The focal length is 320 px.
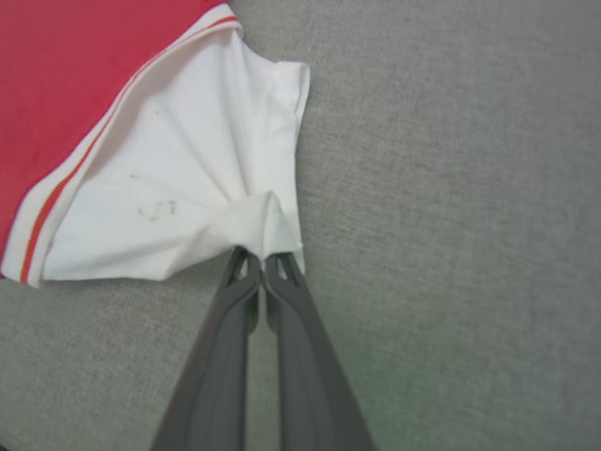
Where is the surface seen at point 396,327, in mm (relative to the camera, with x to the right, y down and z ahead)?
(35, 37, 120)

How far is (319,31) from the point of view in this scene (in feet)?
0.59

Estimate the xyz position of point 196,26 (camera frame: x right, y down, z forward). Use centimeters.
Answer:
(-5.8, -11.2, 16.7)

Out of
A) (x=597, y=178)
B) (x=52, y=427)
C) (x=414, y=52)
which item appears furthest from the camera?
(x=414, y=52)

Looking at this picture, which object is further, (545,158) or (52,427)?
(545,158)

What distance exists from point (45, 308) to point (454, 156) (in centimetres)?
19.7

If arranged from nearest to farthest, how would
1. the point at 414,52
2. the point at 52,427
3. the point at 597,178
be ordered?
the point at 52,427 → the point at 597,178 → the point at 414,52

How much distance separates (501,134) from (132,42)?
20.3 cm

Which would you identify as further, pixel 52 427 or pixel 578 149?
pixel 578 149

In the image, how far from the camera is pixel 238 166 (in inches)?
5.77

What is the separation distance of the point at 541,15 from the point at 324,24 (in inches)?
5.55

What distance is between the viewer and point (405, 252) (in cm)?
13.2

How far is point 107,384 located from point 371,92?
0.591 ft

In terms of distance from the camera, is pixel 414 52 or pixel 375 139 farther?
pixel 414 52

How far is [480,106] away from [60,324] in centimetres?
23.0

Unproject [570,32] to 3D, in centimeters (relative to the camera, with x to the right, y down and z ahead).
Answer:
(16.5, -11.8, 20.1)

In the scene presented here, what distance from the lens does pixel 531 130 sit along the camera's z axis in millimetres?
162

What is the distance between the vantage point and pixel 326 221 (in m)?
0.13

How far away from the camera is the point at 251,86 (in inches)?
6.42

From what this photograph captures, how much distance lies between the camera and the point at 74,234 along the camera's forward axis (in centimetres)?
13.9

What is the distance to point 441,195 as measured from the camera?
142 millimetres

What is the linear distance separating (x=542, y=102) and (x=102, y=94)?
23.8 centimetres

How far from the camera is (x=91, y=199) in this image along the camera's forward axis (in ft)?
0.48
